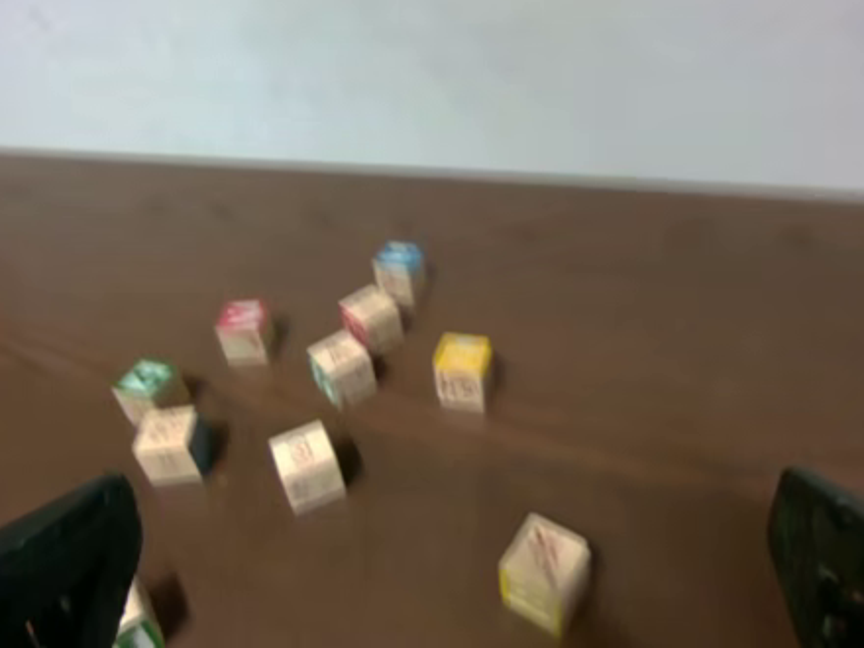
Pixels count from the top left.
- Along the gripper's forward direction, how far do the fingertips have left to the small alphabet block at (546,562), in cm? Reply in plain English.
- Projected onto the approach axis, the distance from the fingertips to the small alphabet block at (546,562) comes to 13.3 cm.
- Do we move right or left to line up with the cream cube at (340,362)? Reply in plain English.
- For alignment with the cream cube at (340,362), the direction of travel is left.
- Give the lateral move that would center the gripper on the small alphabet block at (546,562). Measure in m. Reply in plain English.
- The lateral move that lines the hand up with the small alphabet block at (546,562) is 0.045 m to the right.
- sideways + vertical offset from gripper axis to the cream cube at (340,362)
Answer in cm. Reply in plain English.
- Aligning the claw with the cream cube at (340,362) in the gripper's own frame takes 6.4 cm to the left and 13.2 cm down.
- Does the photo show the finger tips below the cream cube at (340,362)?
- Yes.
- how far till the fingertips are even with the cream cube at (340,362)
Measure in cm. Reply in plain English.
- Along where the gripper points, the separation between its tips and the cream cube at (340,362) is 26.9 cm.
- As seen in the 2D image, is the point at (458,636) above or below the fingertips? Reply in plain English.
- The point at (458,636) appears below the fingertips in the 2D image.
